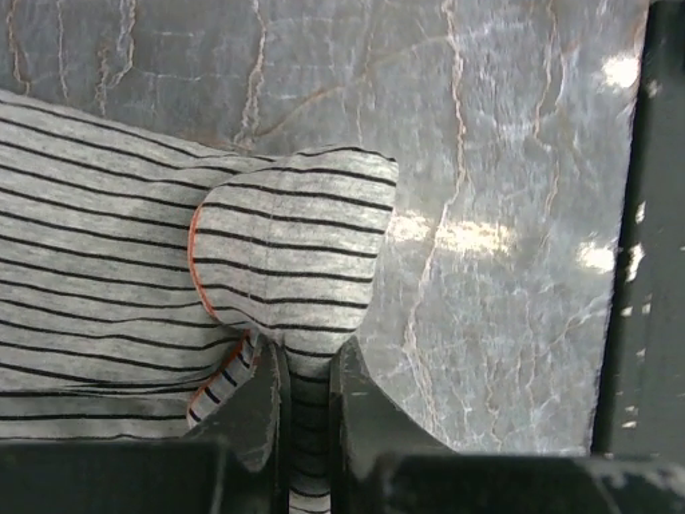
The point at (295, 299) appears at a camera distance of 12 cm.
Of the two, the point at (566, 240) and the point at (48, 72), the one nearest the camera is the point at (48, 72).
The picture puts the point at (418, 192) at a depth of 18 cm.
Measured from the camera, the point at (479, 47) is 18 cm away.
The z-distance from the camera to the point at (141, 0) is 16 cm.
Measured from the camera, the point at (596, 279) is 19 cm away.
